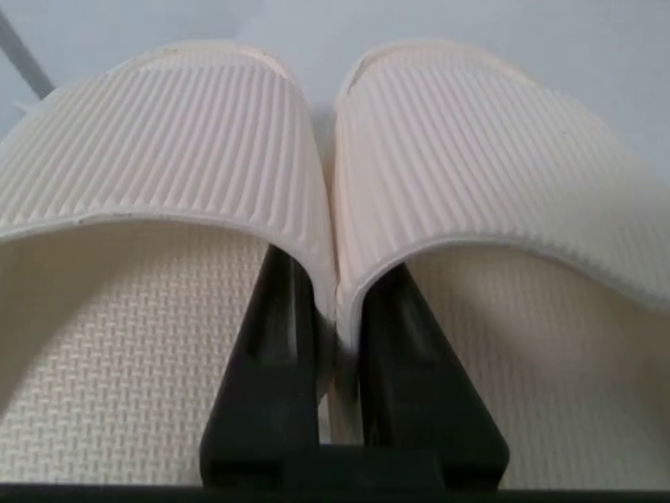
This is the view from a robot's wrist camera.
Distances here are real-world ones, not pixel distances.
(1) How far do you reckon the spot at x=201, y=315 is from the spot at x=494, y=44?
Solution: 23.1 cm.
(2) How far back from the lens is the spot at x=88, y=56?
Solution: 67.2 cm.
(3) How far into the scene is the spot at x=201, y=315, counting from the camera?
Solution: 13.2 cm.
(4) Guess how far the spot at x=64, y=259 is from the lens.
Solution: 12.9 cm.
